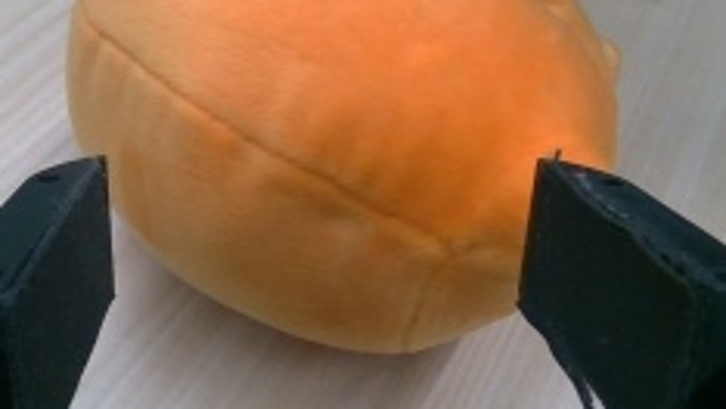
lens-to-toy at <333, 94> distance:
4.2 inches
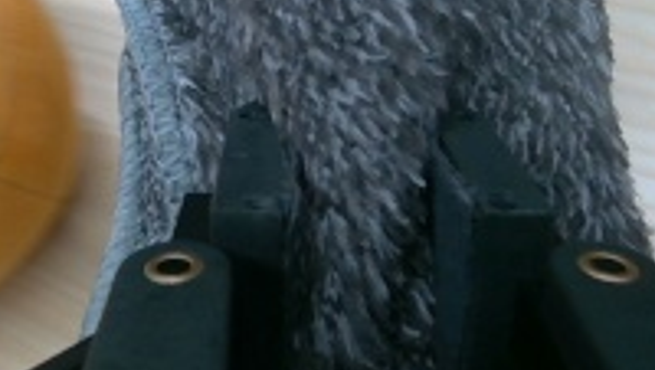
lens-to-surface at <476, 135> distance:
3.5 inches
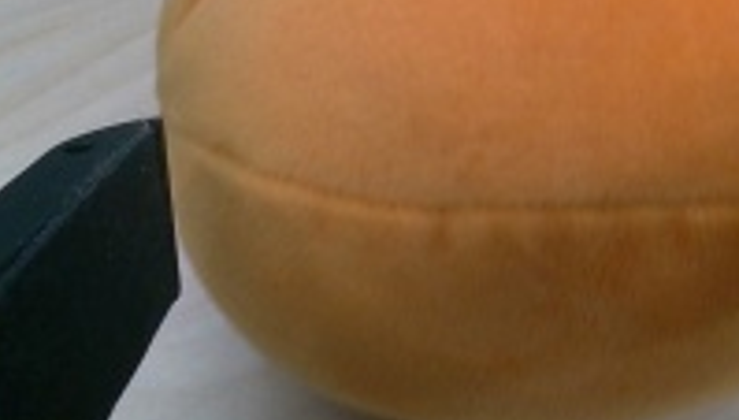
lens-to-surface at <662, 139> distance:
3.6 inches
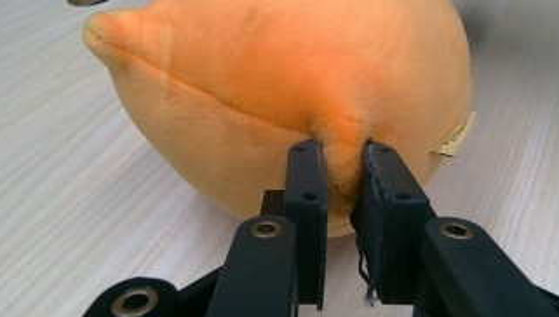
lens-to-plush toy at <286, 67> distance:
4.3 inches
